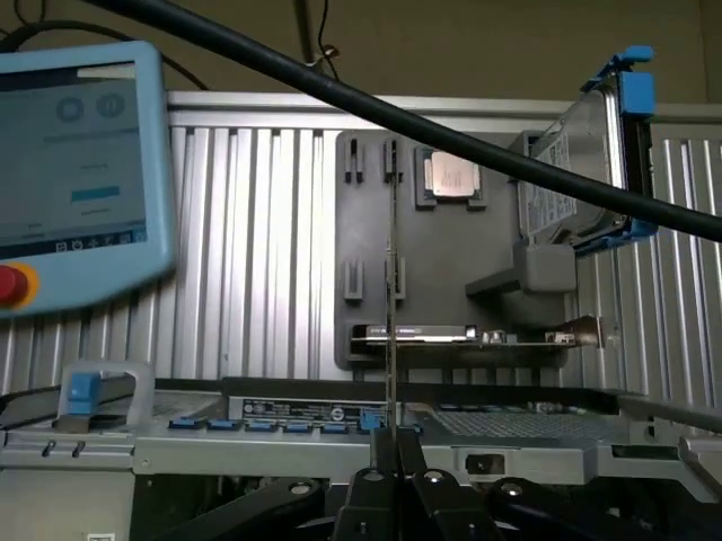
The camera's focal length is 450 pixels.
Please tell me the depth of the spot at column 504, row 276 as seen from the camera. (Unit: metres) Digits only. 0.299
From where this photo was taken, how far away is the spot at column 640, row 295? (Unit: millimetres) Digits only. 411
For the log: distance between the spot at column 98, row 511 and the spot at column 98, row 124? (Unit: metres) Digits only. 0.310
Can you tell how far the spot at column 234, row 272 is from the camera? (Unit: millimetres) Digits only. 400
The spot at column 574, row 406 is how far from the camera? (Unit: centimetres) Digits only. 37.2
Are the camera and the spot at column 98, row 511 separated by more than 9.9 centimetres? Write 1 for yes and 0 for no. 1
